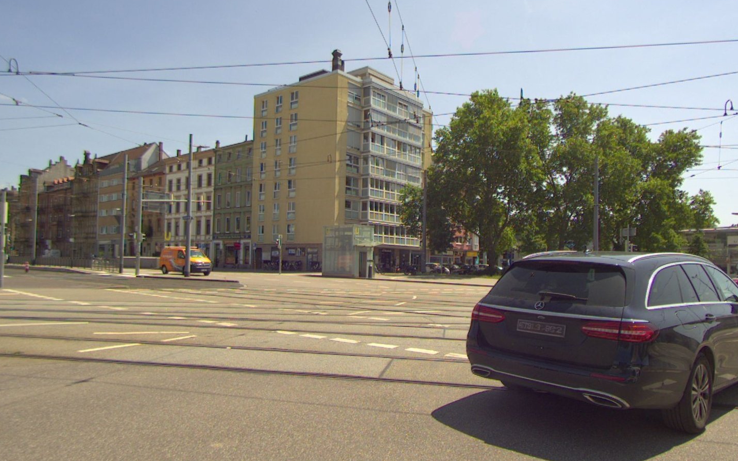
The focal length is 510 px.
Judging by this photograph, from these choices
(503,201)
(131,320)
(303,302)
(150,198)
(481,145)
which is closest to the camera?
(131,320)

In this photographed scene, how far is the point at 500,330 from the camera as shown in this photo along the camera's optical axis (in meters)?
4.07

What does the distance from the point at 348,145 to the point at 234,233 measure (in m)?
21.3

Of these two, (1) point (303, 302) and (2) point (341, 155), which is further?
(2) point (341, 155)

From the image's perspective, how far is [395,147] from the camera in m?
66.4

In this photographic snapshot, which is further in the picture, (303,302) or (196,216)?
(196,216)

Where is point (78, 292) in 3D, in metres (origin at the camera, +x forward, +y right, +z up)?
(16.01, -9.34, -1.92)

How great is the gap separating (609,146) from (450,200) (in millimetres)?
17722

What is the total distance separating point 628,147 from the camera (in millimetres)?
62666

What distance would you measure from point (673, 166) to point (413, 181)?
30913 mm

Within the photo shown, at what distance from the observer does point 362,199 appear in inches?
2584

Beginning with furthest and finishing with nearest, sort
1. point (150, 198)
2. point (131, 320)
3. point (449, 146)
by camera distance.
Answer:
point (449, 146), point (150, 198), point (131, 320)

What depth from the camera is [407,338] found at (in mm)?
8519

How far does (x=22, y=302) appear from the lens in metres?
12.2

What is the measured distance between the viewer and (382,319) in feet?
36.5

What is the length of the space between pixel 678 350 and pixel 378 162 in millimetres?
60155

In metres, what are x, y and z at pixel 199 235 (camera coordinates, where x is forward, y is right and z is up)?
(75.89, -25.52, -0.75)

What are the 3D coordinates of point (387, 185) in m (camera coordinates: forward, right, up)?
(65.08, 2.37, 5.47)

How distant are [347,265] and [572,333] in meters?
38.6

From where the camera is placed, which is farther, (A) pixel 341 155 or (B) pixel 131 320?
(A) pixel 341 155

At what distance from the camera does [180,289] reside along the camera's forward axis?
19115mm

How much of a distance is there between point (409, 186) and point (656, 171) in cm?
3078

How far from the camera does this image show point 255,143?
68298mm
